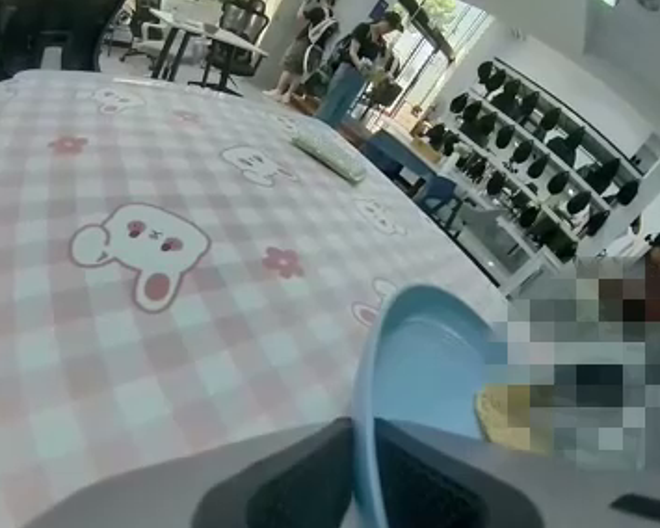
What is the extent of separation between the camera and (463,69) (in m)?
4.194

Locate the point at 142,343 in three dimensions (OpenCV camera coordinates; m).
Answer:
(-0.095, 0.039, 0.125)

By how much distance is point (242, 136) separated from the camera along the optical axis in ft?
1.163

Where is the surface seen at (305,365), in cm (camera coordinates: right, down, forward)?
(-1.5, 6.1, 16.3)

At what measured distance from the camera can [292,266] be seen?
0.723ft

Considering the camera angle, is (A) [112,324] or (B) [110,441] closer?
(B) [110,441]

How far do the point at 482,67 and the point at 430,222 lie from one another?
301.5cm

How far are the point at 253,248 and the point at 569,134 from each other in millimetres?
3102

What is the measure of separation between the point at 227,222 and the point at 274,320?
96 millimetres

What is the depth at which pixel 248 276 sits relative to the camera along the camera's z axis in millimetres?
192

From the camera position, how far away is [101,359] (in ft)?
0.356

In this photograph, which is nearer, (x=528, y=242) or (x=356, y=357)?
(x=356, y=357)

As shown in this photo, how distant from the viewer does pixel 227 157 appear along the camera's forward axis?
29.6 centimetres

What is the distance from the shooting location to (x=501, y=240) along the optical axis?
10.134 ft

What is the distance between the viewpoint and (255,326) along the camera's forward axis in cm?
16.6

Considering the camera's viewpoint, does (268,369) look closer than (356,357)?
Yes

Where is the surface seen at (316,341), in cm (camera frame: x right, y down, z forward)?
(-0.9, 5.1, 18.0)

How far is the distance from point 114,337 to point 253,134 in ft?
1.109

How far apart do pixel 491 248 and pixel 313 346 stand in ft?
11.817

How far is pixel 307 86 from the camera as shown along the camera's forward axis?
13.403ft

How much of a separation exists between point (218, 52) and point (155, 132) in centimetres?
243.6

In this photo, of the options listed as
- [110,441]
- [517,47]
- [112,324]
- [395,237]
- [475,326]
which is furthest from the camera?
[517,47]

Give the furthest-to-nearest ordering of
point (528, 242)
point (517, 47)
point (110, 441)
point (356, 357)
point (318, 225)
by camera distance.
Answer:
point (517, 47) → point (528, 242) → point (318, 225) → point (356, 357) → point (110, 441)
